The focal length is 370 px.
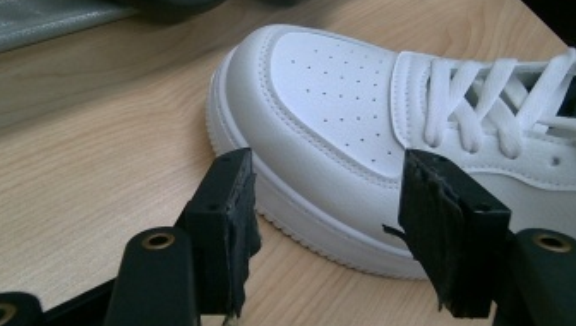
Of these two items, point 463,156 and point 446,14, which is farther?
point 446,14

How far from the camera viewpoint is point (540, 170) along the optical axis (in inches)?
6.30

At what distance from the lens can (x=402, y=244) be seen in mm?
165

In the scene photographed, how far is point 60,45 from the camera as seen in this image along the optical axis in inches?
7.23

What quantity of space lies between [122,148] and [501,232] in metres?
0.156

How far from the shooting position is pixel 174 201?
0.551 ft

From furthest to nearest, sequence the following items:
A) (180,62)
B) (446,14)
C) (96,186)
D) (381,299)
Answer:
(446,14)
(180,62)
(381,299)
(96,186)

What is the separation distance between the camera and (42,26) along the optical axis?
17.7cm

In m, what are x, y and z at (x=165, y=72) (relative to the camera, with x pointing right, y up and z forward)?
(-0.065, 0.048, 0.201)

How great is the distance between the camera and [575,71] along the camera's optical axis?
0.579 ft

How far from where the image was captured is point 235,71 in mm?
170

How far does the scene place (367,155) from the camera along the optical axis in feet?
0.525

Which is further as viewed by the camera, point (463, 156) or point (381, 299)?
point (381, 299)

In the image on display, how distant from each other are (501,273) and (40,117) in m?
0.180

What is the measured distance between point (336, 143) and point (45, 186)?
120 mm

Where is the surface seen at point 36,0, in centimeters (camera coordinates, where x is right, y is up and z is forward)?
(-12.2, 7.9, 18.3)

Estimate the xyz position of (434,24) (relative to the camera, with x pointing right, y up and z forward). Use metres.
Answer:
(0.136, 0.128, 0.345)

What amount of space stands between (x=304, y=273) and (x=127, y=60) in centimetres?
14.0

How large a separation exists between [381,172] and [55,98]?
0.490 feet

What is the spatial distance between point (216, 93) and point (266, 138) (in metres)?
0.035

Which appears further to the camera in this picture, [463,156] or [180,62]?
[180,62]

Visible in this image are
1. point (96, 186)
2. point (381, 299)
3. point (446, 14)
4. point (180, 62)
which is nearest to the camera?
point (96, 186)

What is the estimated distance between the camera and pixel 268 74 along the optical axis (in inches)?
6.49
